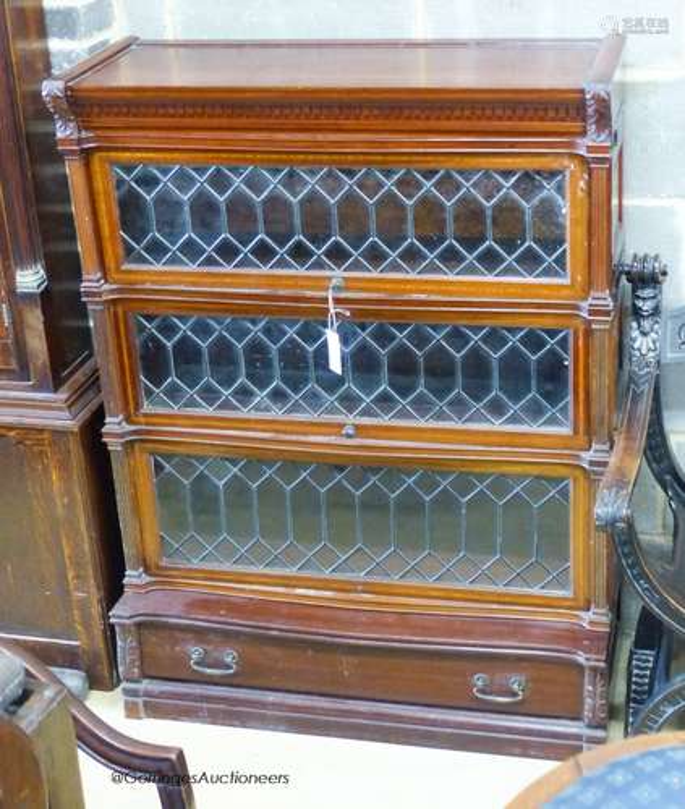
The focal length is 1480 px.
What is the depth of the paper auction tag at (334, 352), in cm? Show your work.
Edges: (332, 328), (336, 375)
Real span ≈ 8.9 cm
Span in pixels = √((336 − 332)² + (375 − 328)²) = 47 px
Distance = focal length × real span ÷ span in pixels = 1480 × 8.9 ÷ 47 = 280.3 cm
